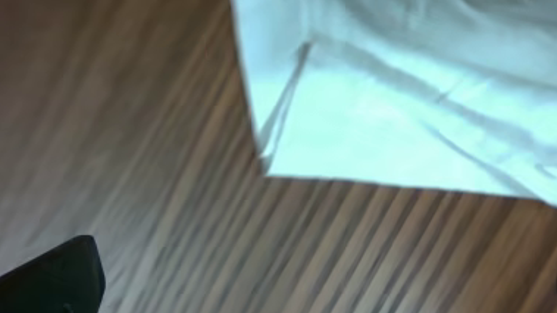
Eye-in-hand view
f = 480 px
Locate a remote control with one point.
Remote control not found
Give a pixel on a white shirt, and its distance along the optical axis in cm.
(507, 0), 12.2 cm
